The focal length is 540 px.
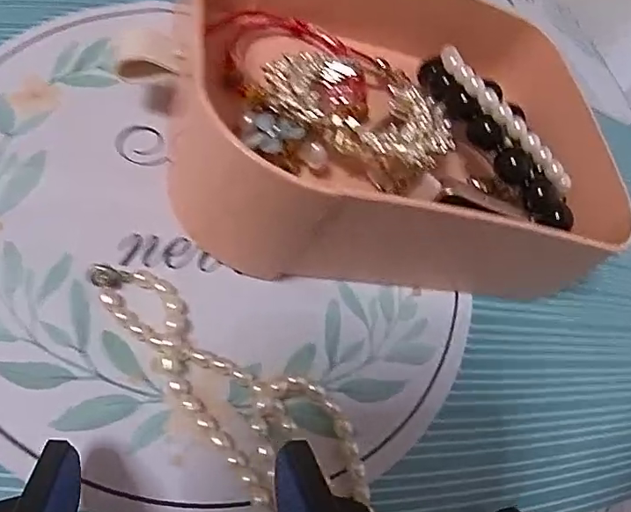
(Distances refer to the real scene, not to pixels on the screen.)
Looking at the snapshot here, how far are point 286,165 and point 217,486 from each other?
0.11 meters

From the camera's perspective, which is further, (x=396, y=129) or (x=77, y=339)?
(x=396, y=129)

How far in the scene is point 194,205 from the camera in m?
0.15

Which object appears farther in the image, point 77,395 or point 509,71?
point 509,71

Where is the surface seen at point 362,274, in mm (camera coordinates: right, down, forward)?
(15, 6, 177)

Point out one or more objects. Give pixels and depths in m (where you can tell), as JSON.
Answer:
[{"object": "white pearl necklace", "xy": [221, 387]}, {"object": "pink tray", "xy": [379, 229], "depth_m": 0.151}]

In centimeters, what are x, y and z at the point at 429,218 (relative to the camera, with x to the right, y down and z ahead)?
(3.2, -1.1, 14.9)

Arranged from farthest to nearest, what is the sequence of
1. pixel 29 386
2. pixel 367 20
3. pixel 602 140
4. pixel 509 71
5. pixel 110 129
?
pixel 509 71, pixel 367 20, pixel 602 140, pixel 110 129, pixel 29 386

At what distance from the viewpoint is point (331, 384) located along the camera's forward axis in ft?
0.53

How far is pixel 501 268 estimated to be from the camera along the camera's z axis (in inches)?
7.23

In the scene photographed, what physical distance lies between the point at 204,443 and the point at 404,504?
6.6 cm

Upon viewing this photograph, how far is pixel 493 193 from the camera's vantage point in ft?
0.72

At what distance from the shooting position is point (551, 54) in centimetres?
24.1

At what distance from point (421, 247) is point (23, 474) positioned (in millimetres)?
131

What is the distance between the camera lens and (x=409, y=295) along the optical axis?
19.0 centimetres

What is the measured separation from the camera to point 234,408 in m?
0.15

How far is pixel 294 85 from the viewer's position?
7.46 inches

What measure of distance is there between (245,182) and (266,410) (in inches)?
2.54
